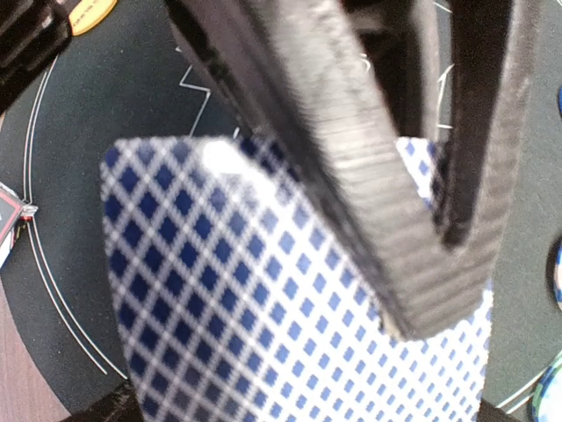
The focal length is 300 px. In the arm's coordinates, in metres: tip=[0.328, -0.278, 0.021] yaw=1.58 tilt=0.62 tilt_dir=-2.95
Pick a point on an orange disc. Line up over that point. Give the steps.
Orange disc: pixel (92, 13)
Going straight down, the gripper lands at: (295, 366)
Offset right in the picture ≈ -0.143 m
Offset up in the picture ≈ 0.205 m
Picture right, in the arm's axes = (cos(yaw), sin(yaw)) = (cos(1.58), sin(1.58)) = (-0.009, 1.000)
Picture up, in the arm's axes = (-sin(yaw), cos(yaw)) = (-1.000, -0.009)
Move = offset right * picture right + offset up * picture up = -0.143 * (-0.009, 1.000) + 0.205 * (-1.000, -0.009) = (-0.204, -0.145) m
Target = tip + move = (0.328, -0.278) + (-0.204, -0.145) = (0.124, -0.423) m
Distance to move = sqrt((-0.204)^2 + (-0.145)^2) = 0.250 m
Lined up to begin with (within 0.02 m)? 0.250 >= 0.02, so no
